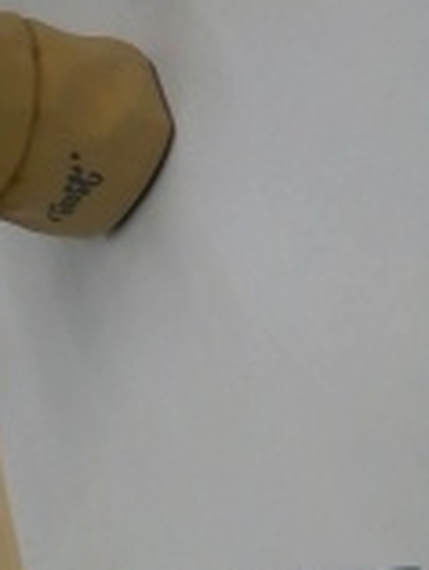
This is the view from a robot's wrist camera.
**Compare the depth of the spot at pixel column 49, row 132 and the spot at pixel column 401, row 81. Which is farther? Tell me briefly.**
Farther: the spot at pixel column 49, row 132

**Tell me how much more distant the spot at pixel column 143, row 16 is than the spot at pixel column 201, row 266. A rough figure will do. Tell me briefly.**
53 millimetres farther.

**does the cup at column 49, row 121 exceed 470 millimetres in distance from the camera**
no

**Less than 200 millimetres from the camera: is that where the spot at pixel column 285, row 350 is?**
no

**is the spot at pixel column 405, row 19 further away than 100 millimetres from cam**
yes

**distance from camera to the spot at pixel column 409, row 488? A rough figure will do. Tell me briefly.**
Maybe 205 millimetres.

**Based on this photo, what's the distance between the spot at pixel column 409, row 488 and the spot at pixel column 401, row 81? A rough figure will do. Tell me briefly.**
Close to 110 millimetres.

